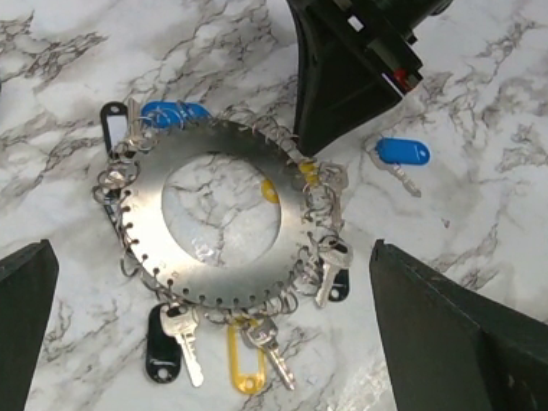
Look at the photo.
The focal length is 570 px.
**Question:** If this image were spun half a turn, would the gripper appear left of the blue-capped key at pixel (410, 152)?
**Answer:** No

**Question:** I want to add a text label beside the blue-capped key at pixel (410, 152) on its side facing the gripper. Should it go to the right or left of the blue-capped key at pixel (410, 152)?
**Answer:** Left

